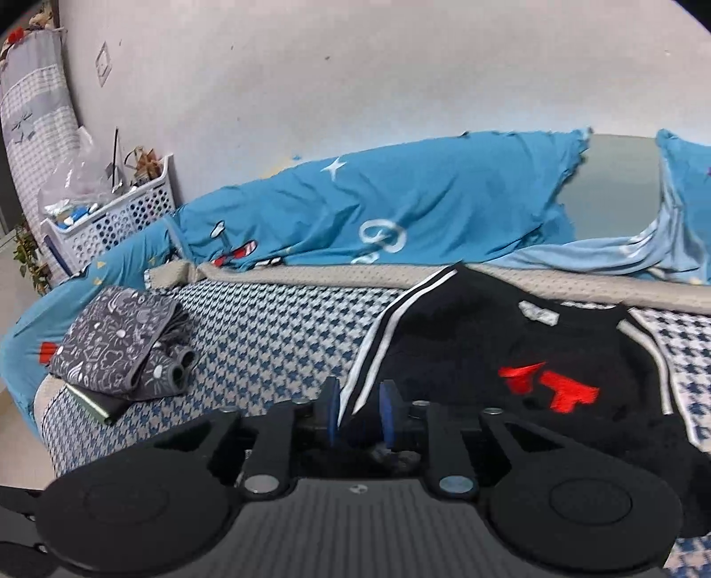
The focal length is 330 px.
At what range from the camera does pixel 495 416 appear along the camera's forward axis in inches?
3.27

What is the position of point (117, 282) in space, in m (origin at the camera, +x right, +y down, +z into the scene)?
(-0.542, -0.058, 0.603)

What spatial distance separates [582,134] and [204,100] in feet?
2.459

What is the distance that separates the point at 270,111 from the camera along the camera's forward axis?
538 mm

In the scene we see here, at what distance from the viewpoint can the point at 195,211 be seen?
693 millimetres

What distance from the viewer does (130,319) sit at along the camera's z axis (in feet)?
1.398

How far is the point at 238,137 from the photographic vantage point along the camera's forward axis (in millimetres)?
614

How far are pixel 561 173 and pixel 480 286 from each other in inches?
6.56

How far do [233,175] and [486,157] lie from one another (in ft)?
1.896

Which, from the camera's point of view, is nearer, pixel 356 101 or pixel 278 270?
pixel 356 101

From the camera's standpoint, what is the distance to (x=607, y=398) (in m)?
0.180

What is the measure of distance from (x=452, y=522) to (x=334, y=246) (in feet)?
1.563

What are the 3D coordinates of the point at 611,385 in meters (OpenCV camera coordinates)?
(0.192, 0.058, 0.191)

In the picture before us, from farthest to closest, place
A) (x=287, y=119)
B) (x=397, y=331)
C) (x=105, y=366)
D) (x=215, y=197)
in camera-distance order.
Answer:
(x=215, y=197)
(x=287, y=119)
(x=105, y=366)
(x=397, y=331)

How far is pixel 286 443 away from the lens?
0.232ft

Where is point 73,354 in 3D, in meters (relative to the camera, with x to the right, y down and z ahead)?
(-0.442, 0.071, 0.371)

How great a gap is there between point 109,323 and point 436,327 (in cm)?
47.9

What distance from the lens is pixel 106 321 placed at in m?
0.424

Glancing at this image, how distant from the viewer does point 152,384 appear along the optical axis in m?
0.350

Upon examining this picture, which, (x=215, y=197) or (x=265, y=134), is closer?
(x=265, y=134)

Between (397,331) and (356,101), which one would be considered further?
(356,101)

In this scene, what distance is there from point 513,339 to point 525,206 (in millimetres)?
161

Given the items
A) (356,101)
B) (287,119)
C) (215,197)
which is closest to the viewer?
(356,101)
